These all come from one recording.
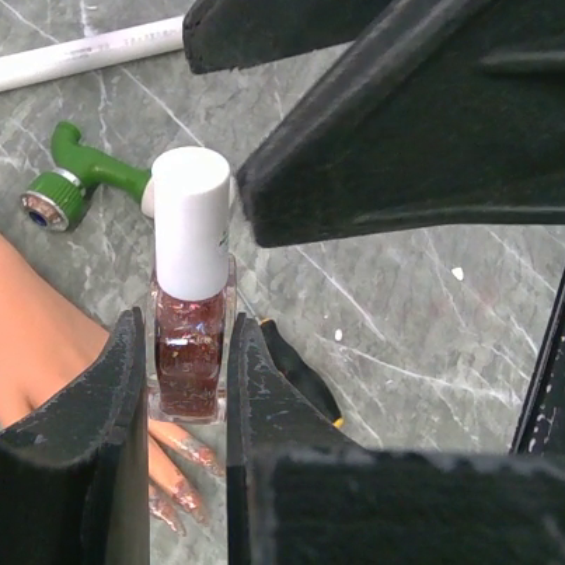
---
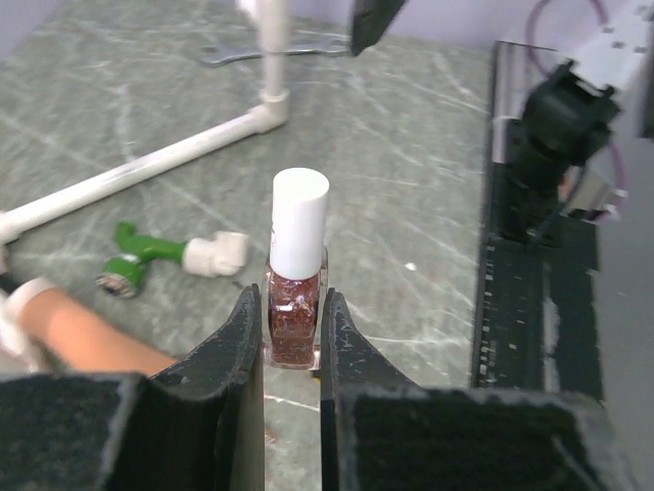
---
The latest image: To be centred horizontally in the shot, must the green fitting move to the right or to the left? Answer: right
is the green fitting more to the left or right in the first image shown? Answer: left
